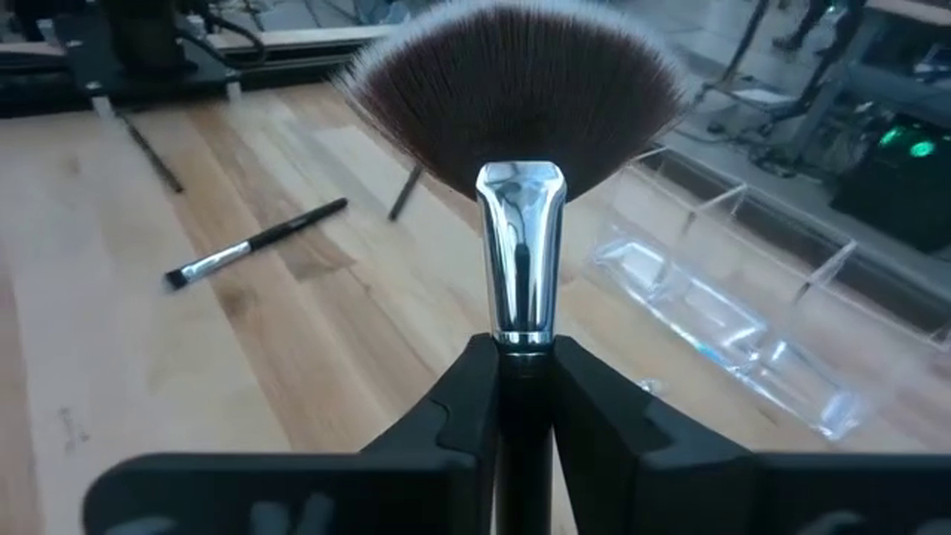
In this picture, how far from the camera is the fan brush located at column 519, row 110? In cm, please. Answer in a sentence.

The estimated depth of the fan brush located at column 519, row 110 from the camera is 9 centimeters.

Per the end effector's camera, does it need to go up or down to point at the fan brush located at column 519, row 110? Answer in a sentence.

Per the wrist feed, pointing the jaws at the fan brush located at column 519, row 110 needs a move up.

